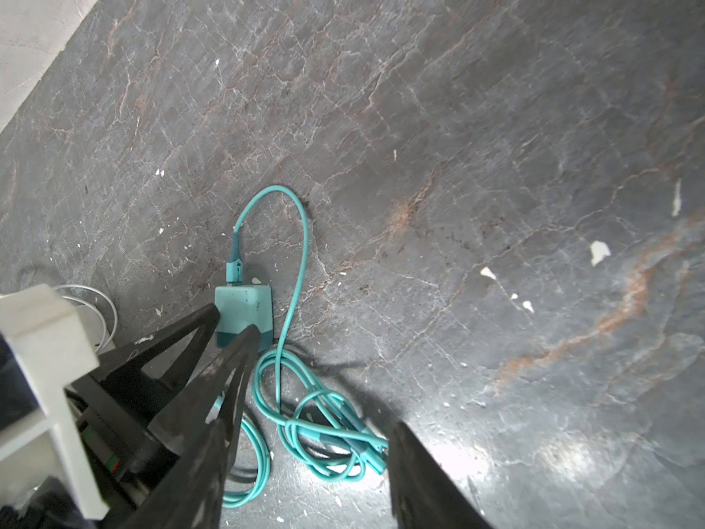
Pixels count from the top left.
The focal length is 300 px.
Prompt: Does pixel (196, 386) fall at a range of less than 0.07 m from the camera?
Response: no

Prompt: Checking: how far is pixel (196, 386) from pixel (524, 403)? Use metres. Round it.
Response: 0.18 m

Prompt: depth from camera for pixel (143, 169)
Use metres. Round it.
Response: 0.27 m from the camera.

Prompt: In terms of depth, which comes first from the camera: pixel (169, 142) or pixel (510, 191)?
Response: Closer: pixel (510, 191)

